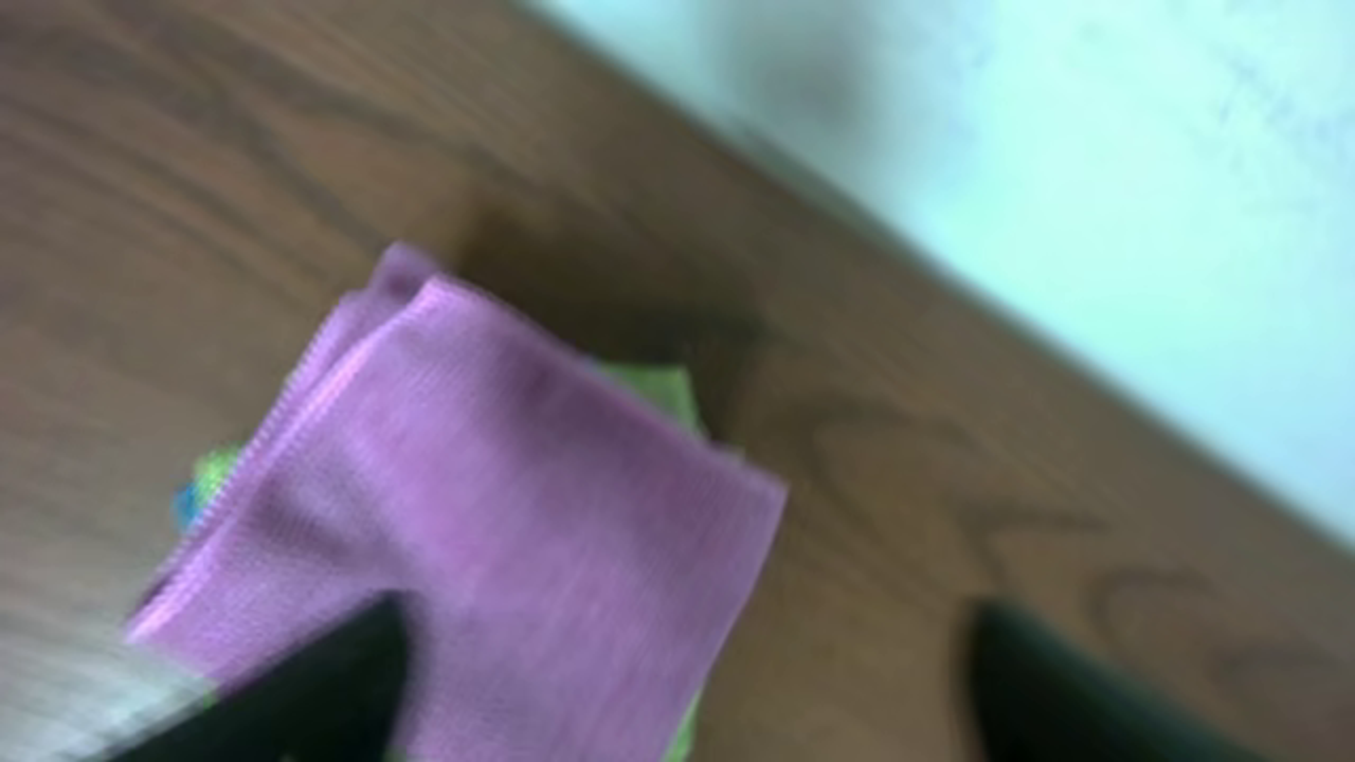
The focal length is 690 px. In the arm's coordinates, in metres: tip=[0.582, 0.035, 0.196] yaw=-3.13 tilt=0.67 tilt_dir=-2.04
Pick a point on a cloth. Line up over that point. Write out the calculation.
Cloth: pixel (458, 475)
Spot straight below the gripper: (548, 547)
Error right in the picture ≈ -0.026 m
Error up in the picture ≈ 0.020 m
Picture right, in the arm's axes = (cos(yaw), sin(yaw)) = (cos(-3.13), sin(-3.13)) = (-1.000, -0.012)
Picture up, in the arm's axes = (-sin(yaw), cos(yaw)) = (0.012, -1.000)
Move = error right × picture right + error up × picture up = -0.026 × (-1.000, -0.012) + 0.020 × (0.012, -1.000) = (0.026, -0.020) m
New position = tip + move = (0.582, 0.035) + (0.026, -0.020) = (0.608, 0.015) m
Length of the move = √(0.026² + (-0.020)²) = 0.033 m
Lined up to begin with (within 0.02 m)? 0.033 ≥ 0.02, so no
